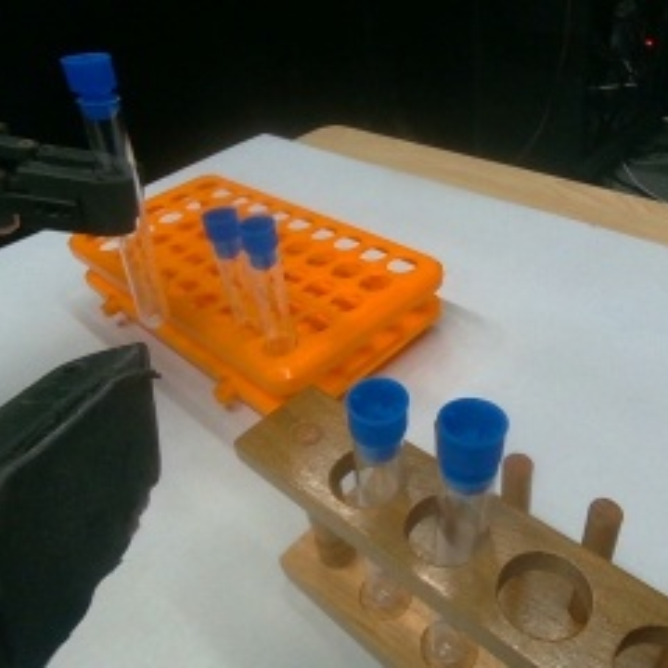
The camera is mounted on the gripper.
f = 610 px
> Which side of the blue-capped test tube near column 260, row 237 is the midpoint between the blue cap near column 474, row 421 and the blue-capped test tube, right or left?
right
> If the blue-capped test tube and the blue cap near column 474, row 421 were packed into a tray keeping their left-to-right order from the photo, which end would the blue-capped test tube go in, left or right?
left
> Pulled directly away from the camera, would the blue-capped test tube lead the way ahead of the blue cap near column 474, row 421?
yes
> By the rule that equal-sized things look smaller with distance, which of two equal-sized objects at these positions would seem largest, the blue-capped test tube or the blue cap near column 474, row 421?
the blue cap
